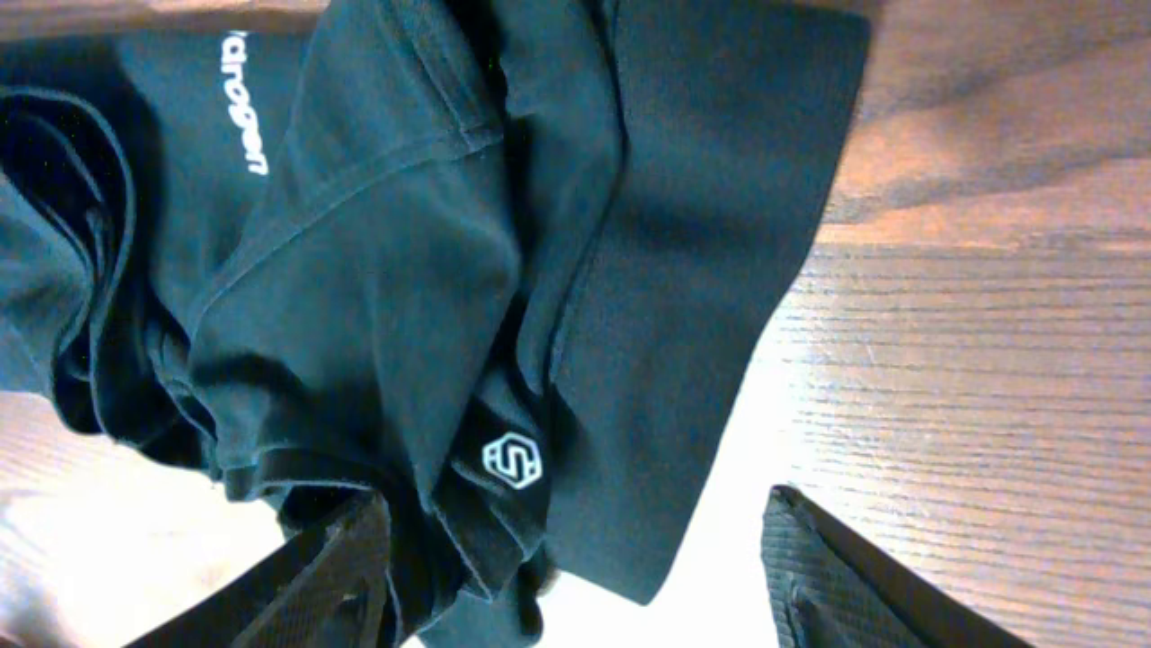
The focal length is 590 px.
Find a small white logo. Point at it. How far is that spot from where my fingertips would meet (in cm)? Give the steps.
Where the fingertips would meet: at (568, 536), depth ≈ 9.5 cm
Small white logo: at (513, 461), depth ≈ 17.8 cm
Forward = object depth - fingertip depth = 17.8 - 9.5 = 8.3 cm
Right of the fingertips ≈ -1.7 cm
Down from the fingertips ≈ 0.8 cm
Total distance = √(forward² + right² + down²) = √(8.3² + (-1.7)² + 0.8²) = 8.5 cm
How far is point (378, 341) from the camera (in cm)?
19.2
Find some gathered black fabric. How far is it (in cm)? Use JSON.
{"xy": [405, 240], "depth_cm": 18.5}
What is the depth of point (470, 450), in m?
0.178
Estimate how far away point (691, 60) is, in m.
0.151
